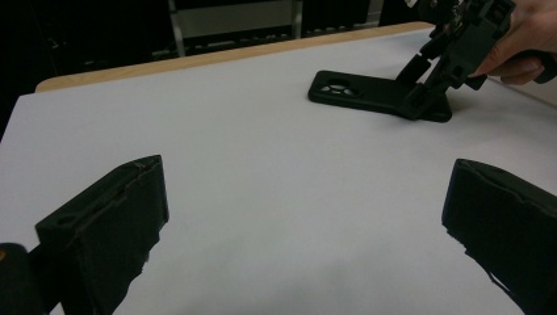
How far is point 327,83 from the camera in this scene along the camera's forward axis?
1.198 ft

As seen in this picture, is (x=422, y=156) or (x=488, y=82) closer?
(x=422, y=156)

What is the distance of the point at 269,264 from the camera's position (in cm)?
18.5

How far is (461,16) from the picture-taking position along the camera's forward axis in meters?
0.27

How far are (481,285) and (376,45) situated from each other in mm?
431

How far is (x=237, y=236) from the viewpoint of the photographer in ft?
0.66

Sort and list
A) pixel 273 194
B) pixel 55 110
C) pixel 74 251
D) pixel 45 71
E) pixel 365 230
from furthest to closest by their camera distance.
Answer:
1. pixel 45 71
2. pixel 55 110
3. pixel 273 194
4. pixel 365 230
5. pixel 74 251

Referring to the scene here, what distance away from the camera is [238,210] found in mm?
218

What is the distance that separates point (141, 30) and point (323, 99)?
1491mm

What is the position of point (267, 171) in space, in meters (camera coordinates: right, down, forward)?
(-0.010, 0.012, 0.252)

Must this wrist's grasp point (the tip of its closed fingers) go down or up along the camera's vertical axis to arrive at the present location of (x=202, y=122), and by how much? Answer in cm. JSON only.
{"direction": "up", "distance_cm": 4.6}

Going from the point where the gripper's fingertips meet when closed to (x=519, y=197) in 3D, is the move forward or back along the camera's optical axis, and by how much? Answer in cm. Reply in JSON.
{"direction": "back", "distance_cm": 4.6}

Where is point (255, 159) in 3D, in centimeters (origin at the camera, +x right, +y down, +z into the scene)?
(-2.1, 0.1, 26.3)

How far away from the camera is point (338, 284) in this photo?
176mm

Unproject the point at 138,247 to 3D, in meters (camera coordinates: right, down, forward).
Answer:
(-0.037, 0.024, 0.075)

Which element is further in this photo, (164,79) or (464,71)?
(164,79)

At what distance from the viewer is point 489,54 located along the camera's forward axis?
27.5 cm

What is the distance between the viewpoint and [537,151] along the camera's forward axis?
0.920 feet

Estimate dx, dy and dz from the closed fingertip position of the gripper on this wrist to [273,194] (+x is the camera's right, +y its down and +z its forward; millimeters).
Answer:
(-13, 22, 118)

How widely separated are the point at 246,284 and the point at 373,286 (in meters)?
0.08

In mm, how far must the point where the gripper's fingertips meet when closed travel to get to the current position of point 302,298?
94

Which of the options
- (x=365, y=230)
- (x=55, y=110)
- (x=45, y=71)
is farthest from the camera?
(x=45, y=71)

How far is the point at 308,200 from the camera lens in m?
0.23

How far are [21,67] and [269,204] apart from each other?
4.436 ft

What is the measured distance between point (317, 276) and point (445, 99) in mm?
277

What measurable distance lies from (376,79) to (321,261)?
27.2cm

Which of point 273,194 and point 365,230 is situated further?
point 273,194
